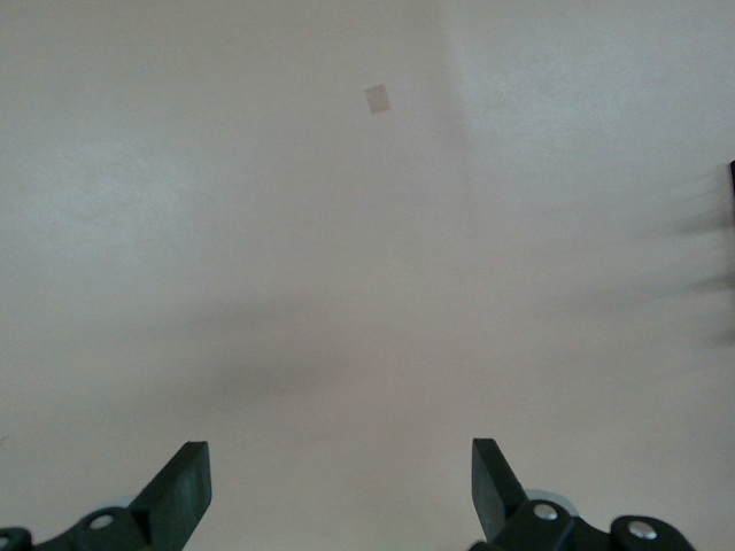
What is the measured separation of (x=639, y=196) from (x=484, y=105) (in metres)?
0.219

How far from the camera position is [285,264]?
21.99 inches

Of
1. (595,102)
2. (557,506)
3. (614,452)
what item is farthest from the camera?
(614,452)

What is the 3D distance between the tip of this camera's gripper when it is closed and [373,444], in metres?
0.465

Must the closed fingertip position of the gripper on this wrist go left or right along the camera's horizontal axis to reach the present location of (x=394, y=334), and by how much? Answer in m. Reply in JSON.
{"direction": "right", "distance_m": 0.040}

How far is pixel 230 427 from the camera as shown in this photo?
1.969ft

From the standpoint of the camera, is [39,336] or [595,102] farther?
[39,336]

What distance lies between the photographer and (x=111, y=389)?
1.950 ft

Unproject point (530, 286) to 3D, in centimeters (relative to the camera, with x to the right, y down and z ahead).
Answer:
(19.9, 0.7, 55.6)

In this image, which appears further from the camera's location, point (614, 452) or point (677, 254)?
point (614, 452)

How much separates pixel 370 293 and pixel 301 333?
0.104m

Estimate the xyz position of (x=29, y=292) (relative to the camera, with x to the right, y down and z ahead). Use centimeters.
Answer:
(-44.4, 1.5, 57.2)

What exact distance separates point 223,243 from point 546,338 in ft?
1.397

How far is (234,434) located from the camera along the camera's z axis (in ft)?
1.975

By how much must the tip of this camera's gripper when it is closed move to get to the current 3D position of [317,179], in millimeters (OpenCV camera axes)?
(-54, -184, 374)

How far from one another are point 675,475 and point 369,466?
416 mm

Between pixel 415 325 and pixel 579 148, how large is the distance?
0.290 metres

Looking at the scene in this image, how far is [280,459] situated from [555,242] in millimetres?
460

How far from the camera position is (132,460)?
0.613m

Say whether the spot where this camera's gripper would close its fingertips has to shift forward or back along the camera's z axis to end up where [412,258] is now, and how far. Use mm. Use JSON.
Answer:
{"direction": "forward", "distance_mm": 389}

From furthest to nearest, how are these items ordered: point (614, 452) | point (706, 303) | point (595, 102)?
point (614, 452) → point (706, 303) → point (595, 102)

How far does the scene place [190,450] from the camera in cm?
14.1

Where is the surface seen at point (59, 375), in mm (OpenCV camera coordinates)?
(-419, 128, 593)

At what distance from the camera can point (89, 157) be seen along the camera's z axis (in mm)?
540

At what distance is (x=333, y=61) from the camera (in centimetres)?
51.4

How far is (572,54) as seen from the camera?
1.663 ft
